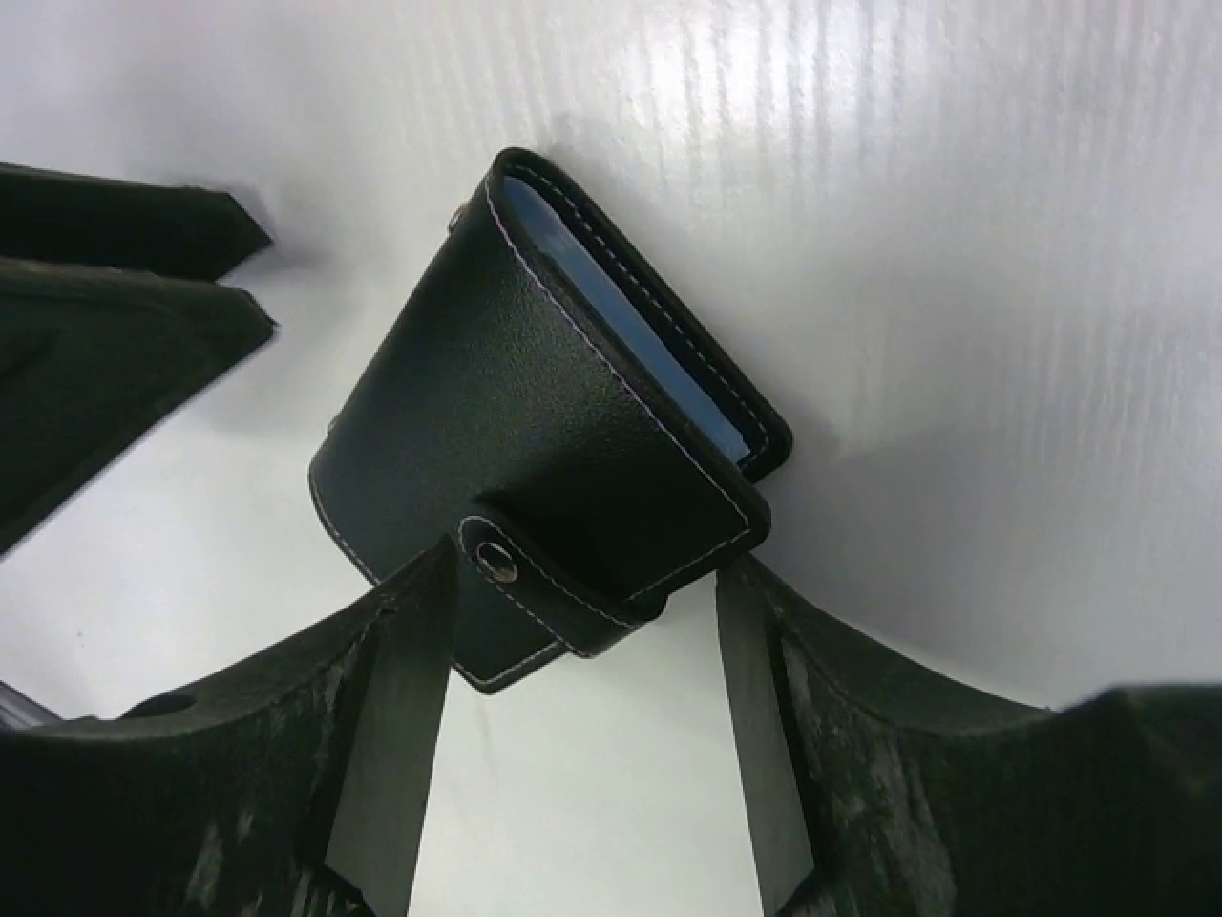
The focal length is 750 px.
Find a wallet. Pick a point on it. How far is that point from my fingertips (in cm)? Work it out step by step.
Where the fingertips would meet: at (585, 562), depth ≈ 14.9 cm
Wallet: at (545, 411), depth ≈ 12.9 cm
Forward = object depth - fingertip depth = 12.9 - 14.9 = -2.0 cm
Right of the fingertips ≈ -0.6 cm
Down from the fingertips ≈ -2.8 cm
Total distance = √(forward² + right² + down²) = √((-2.0)² + (-0.6)² + (-2.8)²) = 3.5 cm
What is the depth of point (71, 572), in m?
0.37
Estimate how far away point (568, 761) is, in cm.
21.0
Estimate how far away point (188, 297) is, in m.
0.14
